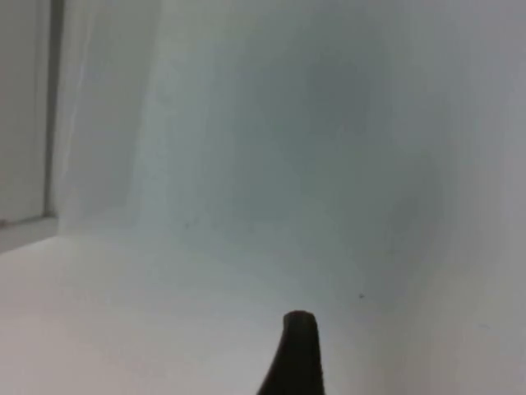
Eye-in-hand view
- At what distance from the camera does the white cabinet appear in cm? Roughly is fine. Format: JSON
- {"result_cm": 31}
